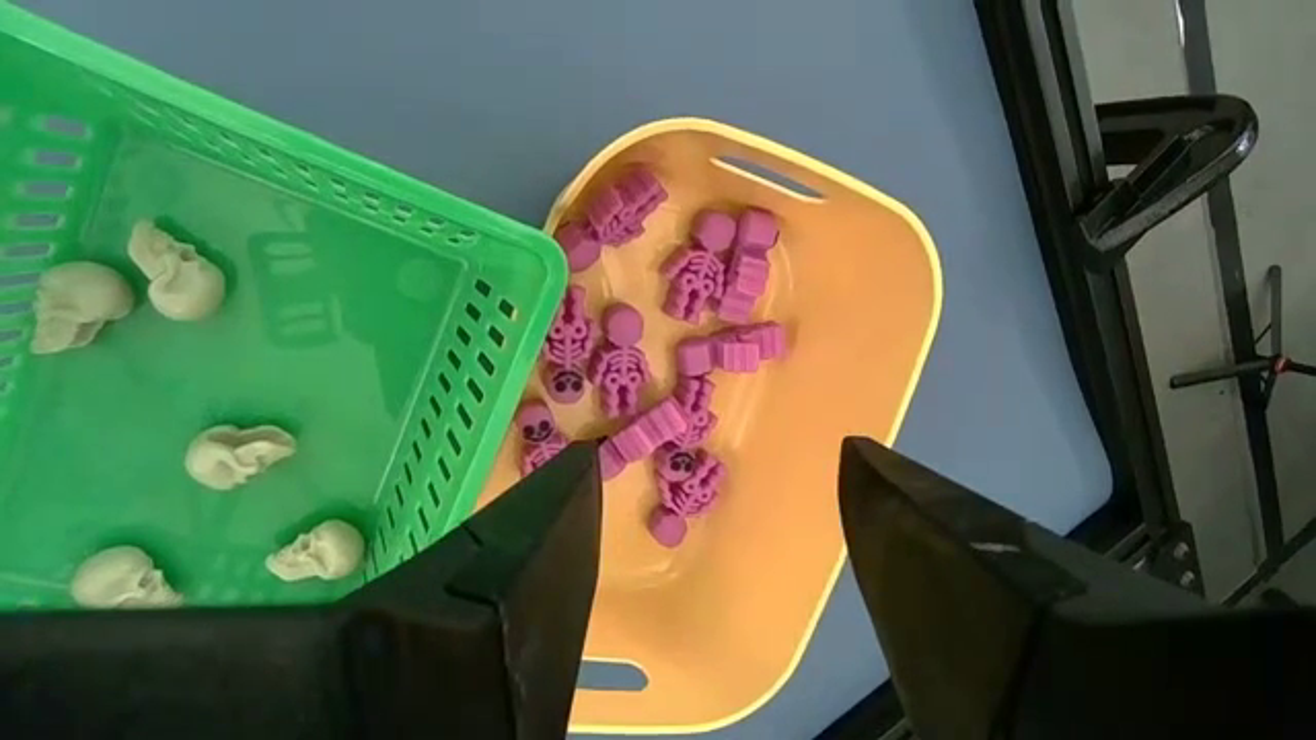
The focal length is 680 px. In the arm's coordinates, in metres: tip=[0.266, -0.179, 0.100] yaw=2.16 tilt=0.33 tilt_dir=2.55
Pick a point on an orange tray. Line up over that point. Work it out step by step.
Orange tray: pixel (706, 605)
Where the gripper would land: (590, 360)
Offset right in the image ≈ 0.035 m
Offset up in the image ≈ -0.083 m
Image right, in the arm's axes = (cos(yaw), sin(yaw)) = (cos(2.16), sin(2.16)) = (-0.556, 0.831)
Image up, in the arm's axes = (-sin(yaw), cos(yaw)) = (-0.831, -0.556)
Move = offset right · image right + offset up · image up = 0.035 · (-0.556, 0.831) + (-0.083) · (-0.831, -0.556) = (0.050, 0.075) m
Goal = tip + move = (0.266, -0.179) + (0.050, 0.075) = (0.316, -0.104) m
Distance to move = √(0.050² + 0.075²) = 0.090 m
Lined up to begin with (within 0.02 m)? 0.090 ≥ 0.02, so no
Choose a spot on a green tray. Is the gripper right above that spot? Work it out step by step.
Green tray: pixel (367, 346)
Where the gripper would land: (590, 360)
Offset right in the image ≈ -0.061 m
Offset up in the image ≈ 0.007 m
Image right, in the arm's axes = (cos(yaw), sin(yaw)) = (cos(2.16), sin(2.16)) = (-0.556, 0.831)
Image up, in the arm's axes = (-sin(yaw), cos(yaw)) = (-0.831, -0.556)
Move = offset right · image right + offset up · image up = -0.061 · (-0.556, 0.831) + 0.007 · (-0.831, -0.556) = (0.028, -0.055) m
Goal = tip + move = (0.266, -0.179) + (0.028, -0.055) = (0.294, -0.234) m
Distance to move = √(0.028² + (-0.055)²) = 0.062 m
Lined up (within 0.02 m)? 0.062 ≥ 0.02, so no
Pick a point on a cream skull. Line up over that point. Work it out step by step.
Cream skull: pixel (321, 556)
Where the gripper would land: (590, 360)
Offset right in the image ≈ -0.078 m
Offset up in the image ≈ -0.048 m
Image right, in the arm's axes = (cos(yaw), sin(yaw)) = (cos(2.16), sin(2.16)) = (-0.556, 0.831)
Image up, in the arm's axes = (-sin(yaw), cos(yaw)) = (-0.831, -0.556)
Move = offset right · image right + offset up · image up = -0.078 · (-0.556, 0.831) + (-0.048) · (-0.831, -0.556) = (0.083, -0.038) m
Goal = tip + move = (0.266, -0.179) + (0.083, -0.038) = (0.349, -0.217) m
Distance to move = √(0.083² + (-0.038)²) = 0.091 m
Lined up to begin with (within 0.02 m)? 0.091 ≥ 0.02, so no
